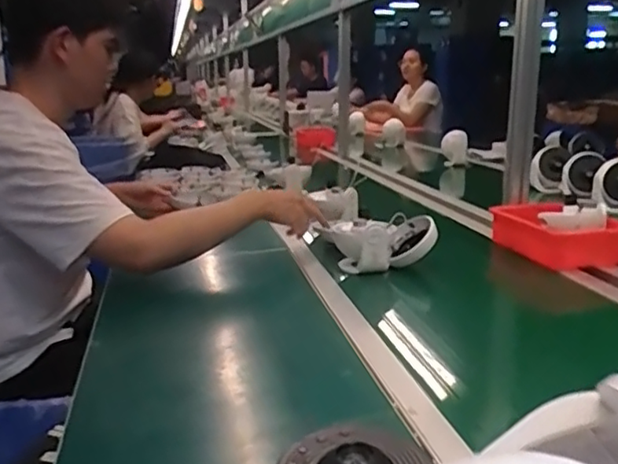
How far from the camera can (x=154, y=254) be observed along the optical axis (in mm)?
1077

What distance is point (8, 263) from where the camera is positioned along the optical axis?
3.584ft

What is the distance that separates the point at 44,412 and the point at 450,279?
0.80 meters

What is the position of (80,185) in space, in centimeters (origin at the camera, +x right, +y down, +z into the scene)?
(-37.9, -7.6, 104.6)

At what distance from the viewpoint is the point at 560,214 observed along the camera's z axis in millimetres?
1211

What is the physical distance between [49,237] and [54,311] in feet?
0.49

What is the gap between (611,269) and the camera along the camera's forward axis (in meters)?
1.18

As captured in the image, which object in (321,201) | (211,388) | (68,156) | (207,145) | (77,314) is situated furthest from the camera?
(207,145)

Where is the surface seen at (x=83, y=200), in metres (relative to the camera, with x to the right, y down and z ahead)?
(-0.375, -0.052, 1.047)

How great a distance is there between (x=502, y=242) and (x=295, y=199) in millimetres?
419

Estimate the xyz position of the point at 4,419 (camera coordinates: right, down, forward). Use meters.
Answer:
(-0.488, 0.300, 1.009)

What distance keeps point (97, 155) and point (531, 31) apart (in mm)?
1571

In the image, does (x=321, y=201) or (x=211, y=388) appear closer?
(x=211, y=388)

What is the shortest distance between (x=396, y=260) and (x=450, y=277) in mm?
198

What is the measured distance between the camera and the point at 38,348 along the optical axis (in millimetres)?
1163

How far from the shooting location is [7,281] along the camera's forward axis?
1098mm

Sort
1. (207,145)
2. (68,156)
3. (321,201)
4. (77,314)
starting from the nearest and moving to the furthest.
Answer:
(68,156) → (77,314) → (321,201) → (207,145)

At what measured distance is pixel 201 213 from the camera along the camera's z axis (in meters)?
1.08

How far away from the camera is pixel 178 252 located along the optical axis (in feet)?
3.58

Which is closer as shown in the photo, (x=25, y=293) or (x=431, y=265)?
(x=25, y=293)

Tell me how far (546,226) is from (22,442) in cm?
100.7

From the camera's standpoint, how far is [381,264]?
111.8cm
